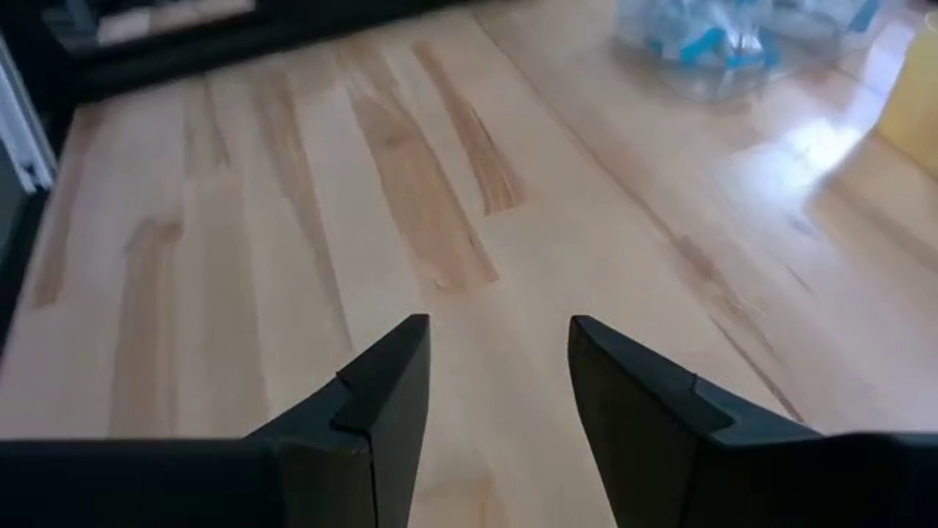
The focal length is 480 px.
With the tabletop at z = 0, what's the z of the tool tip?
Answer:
The tool tip's height over the tabletop is 119 millimeters.
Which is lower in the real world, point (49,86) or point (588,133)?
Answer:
Of point (49,86) and point (588,133), point (588,133) is lower.
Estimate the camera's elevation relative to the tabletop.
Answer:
The lens's height over the tabletop is 217 millimeters.
